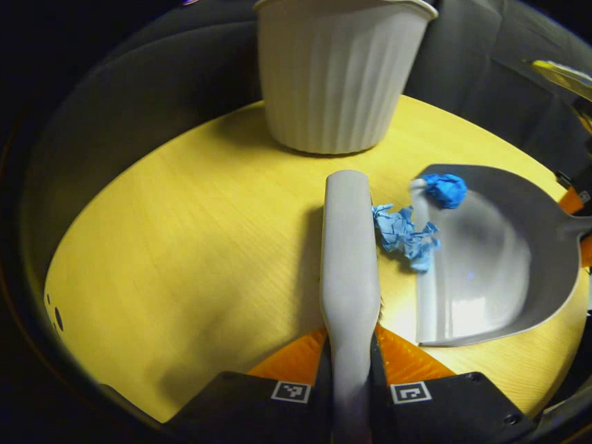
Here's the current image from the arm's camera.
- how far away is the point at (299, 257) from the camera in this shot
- 187mm
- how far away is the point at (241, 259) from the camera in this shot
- 194mm
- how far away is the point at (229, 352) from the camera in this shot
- 145mm
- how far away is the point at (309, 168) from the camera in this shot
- 253mm
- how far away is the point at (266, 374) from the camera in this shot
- 82mm
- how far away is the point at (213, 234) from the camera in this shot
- 214mm
